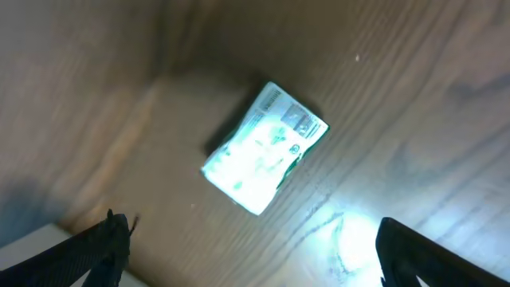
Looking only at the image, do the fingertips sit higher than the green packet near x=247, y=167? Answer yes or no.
No

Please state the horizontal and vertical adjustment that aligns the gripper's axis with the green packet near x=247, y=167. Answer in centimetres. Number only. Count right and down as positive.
[-0.4, 2.2]

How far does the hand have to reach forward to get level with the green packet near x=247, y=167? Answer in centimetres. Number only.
8.9

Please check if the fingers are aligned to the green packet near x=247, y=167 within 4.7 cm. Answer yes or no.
Yes

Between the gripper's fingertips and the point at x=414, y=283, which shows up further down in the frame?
The point at x=414, y=283

